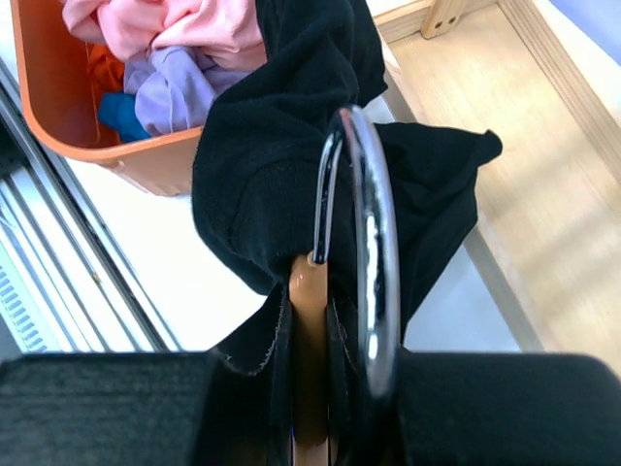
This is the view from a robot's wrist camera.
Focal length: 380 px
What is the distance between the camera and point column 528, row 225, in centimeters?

Approximately 47.6 cm

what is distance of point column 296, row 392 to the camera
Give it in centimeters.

Approximately 10.1 cm

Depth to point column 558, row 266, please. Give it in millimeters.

Approximately 464 mm

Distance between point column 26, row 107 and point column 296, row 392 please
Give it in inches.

Approximately 14.8 in

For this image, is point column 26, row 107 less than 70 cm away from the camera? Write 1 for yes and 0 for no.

1

